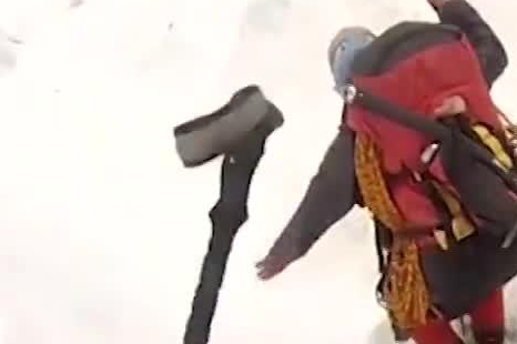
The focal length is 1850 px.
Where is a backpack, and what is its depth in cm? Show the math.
Location: (434, 160)
Opposite edges: (425, 23), (437, 314)
Size in the image = √((437 − 425)² + (314 − 23)²) = 291 px
Actual size ≈ 73.2 cm
Depth = focal length × actual size ÷ size in the image = 1850 × 73.2 ÷ 291 = 465.4 cm
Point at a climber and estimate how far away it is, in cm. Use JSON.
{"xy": [429, 184], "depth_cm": 465.4}
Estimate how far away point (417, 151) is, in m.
4.567
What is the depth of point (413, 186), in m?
4.661
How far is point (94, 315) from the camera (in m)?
5.247
